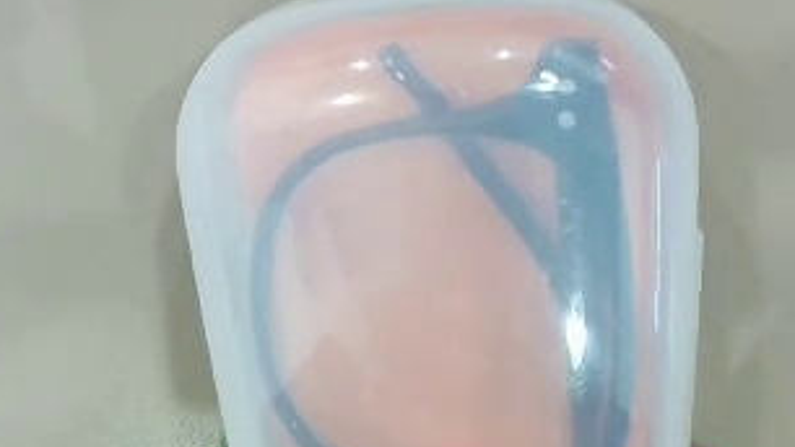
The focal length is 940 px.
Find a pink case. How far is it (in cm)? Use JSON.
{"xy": [435, 302], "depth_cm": 11.1}
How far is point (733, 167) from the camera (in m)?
0.133
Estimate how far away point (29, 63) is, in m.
0.125
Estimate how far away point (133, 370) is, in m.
0.144
